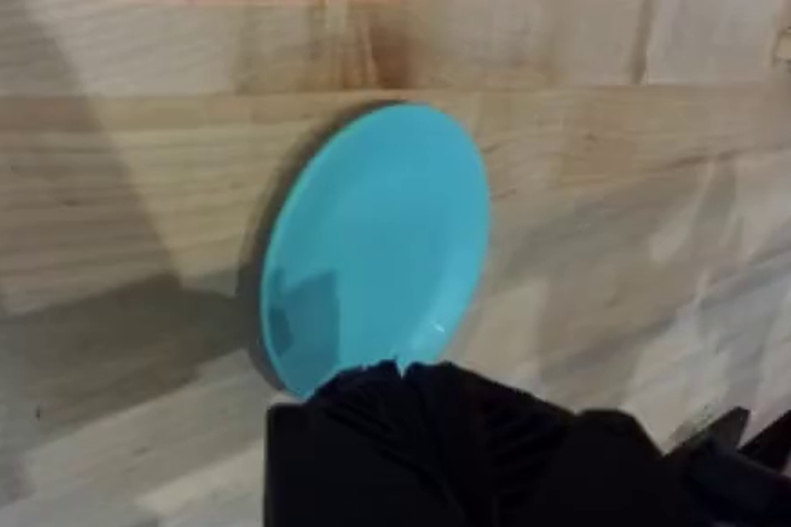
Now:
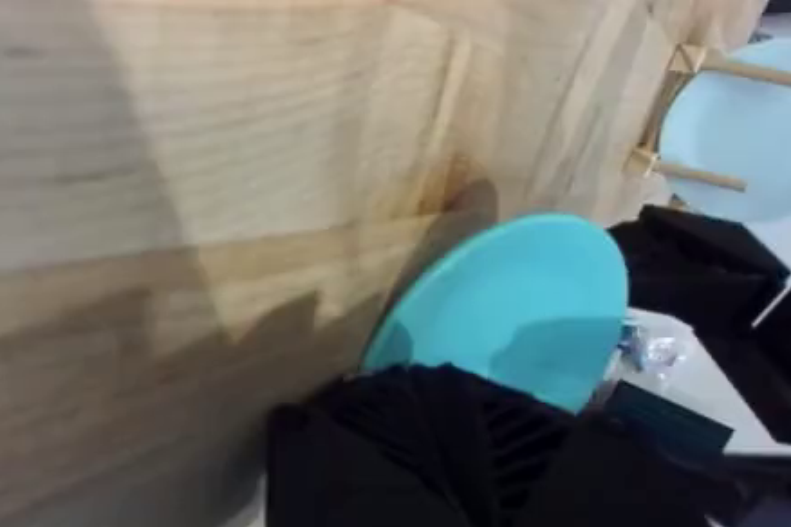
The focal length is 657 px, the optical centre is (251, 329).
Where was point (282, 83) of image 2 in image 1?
out of view
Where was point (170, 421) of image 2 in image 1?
[83, 239]
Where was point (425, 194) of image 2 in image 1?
[343, 70]
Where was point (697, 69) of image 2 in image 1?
out of view
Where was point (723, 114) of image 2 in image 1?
out of view
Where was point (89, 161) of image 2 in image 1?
out of view
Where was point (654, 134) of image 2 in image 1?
out of view
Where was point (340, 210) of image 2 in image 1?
[221, 78]
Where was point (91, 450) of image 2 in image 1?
[8, 244]
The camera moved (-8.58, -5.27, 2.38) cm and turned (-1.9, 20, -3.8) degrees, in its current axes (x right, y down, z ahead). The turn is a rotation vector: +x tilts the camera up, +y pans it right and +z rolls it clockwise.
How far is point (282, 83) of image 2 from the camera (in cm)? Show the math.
Same point in image 1: out of view, so can't triangulate
Depth by eye ≈ 11.0 cm
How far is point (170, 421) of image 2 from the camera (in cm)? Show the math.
Same point in image 1: (83, 239)
Lens distortion: small
Corrected for the turn = (83, 239) rotated by (1.9, -20, 3.8) degrees = (-191, 178)
Disparity in x = -191 - 170 = -361 px
Pixels from centre = -191 - 251 = -442 px
Depth = (focal length * move right - pixels from centre * move ahead) / disparity = (657 * (-8.58) - (-442) * 2.38) / (-361) = (-5637.06 - (-1051.96)) / (-361) = -4585.1 / (-361) = 12.7 cm
